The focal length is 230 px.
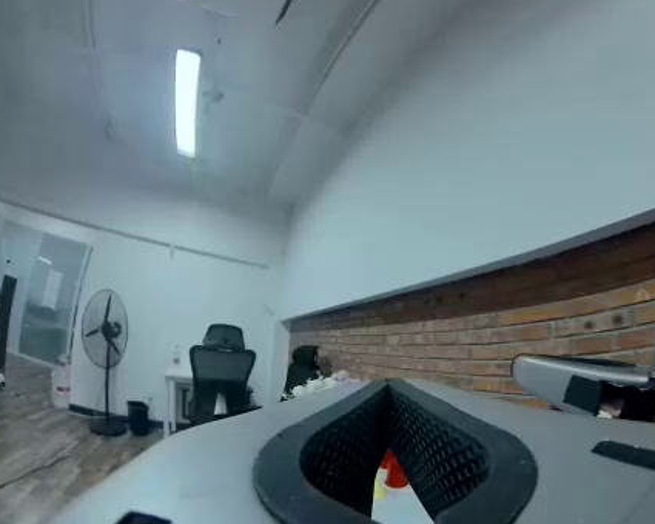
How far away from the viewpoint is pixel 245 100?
209.6 centimetres

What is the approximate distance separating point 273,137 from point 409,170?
2008 millimetres

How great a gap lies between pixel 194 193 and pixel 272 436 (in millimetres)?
3716

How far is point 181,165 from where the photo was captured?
313.3 cm

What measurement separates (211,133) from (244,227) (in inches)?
50.67

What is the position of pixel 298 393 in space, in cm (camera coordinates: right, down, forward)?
(-12.9, 50.3, 84.5)

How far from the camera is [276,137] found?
2537 mm

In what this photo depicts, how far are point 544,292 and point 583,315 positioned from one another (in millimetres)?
143

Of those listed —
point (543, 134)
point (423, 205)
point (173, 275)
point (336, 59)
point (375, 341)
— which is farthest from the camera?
point (173, 275)

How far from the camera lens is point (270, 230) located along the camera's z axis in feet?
11.328

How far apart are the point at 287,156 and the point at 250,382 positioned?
2729 millimetres

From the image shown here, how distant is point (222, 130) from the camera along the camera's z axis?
247.6cm

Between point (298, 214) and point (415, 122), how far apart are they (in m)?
2.276

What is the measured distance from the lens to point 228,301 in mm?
2963

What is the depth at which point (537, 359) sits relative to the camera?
4.69 inches

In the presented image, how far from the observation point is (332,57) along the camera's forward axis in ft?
5.045

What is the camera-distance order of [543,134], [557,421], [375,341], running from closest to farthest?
[557,421] → [543,134] → [375,341]

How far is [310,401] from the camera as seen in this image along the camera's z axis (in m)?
0.093

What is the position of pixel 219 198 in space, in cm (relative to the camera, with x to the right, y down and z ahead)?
(-155.2, -89.4, 326.6)

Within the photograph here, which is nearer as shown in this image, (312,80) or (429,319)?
(429,319)

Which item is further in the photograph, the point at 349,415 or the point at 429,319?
the point at 429,319

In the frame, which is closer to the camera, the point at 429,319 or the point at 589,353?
the point at 589,353

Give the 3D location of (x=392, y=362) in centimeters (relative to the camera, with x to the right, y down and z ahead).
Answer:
(32.4, 53.6, 113.3)
